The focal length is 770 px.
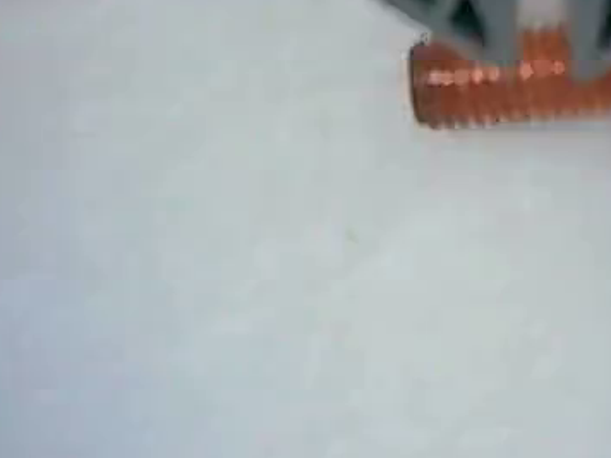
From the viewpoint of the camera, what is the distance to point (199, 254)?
0.618ft

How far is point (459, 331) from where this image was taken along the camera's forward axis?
0.178 meters

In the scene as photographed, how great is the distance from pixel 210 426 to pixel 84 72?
0.339 feet

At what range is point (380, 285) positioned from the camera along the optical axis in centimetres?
18.3

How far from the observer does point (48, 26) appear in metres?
0.219

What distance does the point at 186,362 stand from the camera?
17.7 cm

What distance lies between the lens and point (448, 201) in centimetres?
19.1

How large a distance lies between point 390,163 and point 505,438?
0.234ft

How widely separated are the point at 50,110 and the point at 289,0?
0.073 m

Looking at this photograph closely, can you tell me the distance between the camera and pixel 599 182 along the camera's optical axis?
0.192 meters

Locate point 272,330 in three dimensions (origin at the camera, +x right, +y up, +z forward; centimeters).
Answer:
(-0.8, -2.4, 18.0)

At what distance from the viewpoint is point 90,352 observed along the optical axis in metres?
0.179

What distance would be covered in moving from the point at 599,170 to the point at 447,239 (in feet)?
0.141

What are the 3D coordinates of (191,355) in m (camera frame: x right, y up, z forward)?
(-0.026, -0.029, 0.178)
